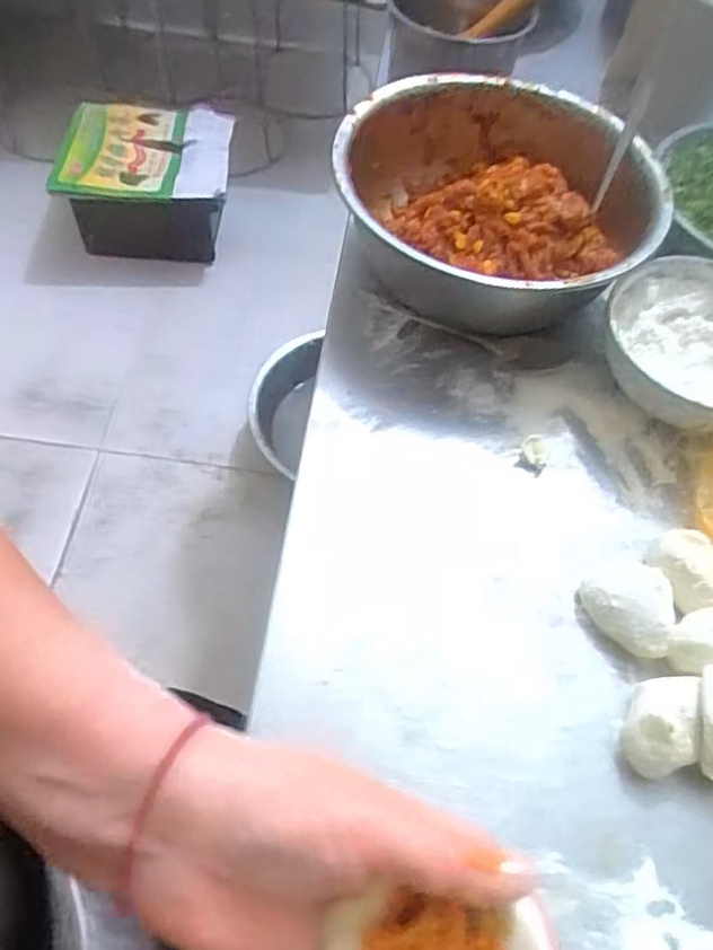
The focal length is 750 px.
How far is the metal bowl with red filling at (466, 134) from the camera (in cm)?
59.3
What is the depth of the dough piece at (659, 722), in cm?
41.7
